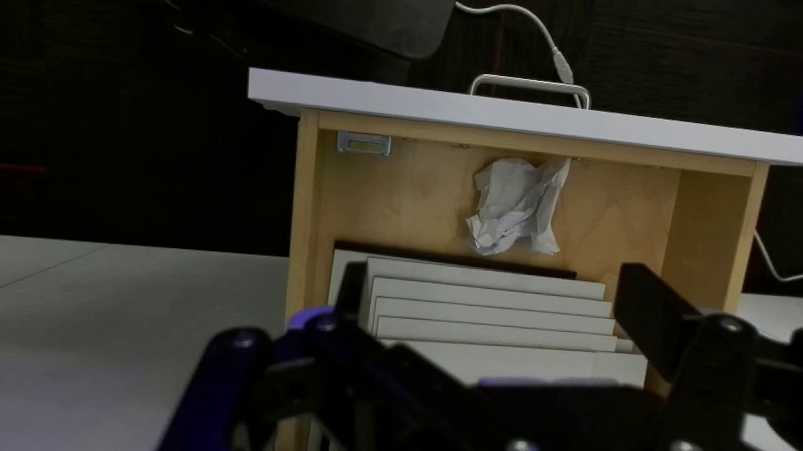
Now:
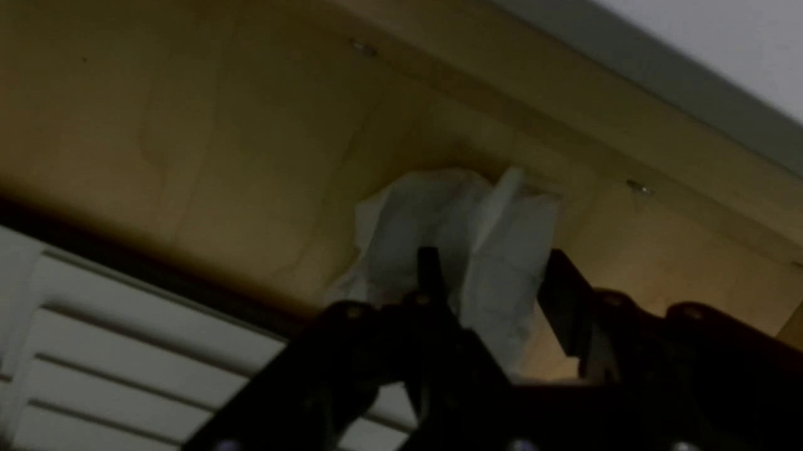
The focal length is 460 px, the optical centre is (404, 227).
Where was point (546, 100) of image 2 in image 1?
[527, 148]
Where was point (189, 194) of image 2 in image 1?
[410, 220]
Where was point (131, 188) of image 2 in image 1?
[390, 224]
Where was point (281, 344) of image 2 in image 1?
[462, 268]
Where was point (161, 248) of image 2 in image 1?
[405, 244]
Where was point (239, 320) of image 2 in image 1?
[442, 263]
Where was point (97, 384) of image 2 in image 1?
[399, 302]
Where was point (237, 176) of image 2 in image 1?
[426, 207]
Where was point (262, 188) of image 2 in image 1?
[436, 208]
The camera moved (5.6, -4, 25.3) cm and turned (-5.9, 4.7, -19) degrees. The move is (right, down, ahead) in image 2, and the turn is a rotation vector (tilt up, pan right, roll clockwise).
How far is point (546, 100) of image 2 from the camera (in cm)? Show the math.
Same point in image 1: (527, 148)
Lens distortion: small
With the camera's turn undone = (527, 148) rotated by (5.9, -4.7, 19) degrees = (516, 140)
Shift in y = 140 - 100 = 40 px
Pixels from centre = 140 - 227 = -87 px
Depth = (focal length * move down - pixels from centre * move ahead) / shift = (460 * (-4) - (-87) * 25.3) / 40 = (-1840 - (-2201.1)) / 40 = 361.1 / 40 = 9.0 cm
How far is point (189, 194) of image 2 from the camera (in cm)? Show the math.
Same point in image 1: (410, 220)
Lens distortion: small
With the camera's turn undone = (410, 220) rotated by (5.9, -4.7, 19) degrees = (383, 169)
Shift in x = 383 - 189 = 194 px
Pixels from centre = 383 - 404 = -21 px
Depth = (focal length * move right - pixels from centre * move ahead) / shift = (460 * 5.6 - (-21) * 25.3) / 194 = (2576 - (-531.3)) / 194 = 3107.3 / 194 = 16.0 cm
